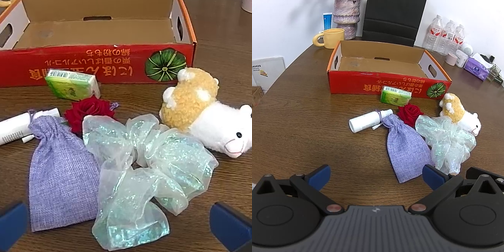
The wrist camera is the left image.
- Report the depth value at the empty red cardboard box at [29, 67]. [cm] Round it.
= 39
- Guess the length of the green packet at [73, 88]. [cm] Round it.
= 7
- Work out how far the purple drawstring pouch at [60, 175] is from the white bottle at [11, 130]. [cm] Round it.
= 10
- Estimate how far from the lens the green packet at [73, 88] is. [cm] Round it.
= 36
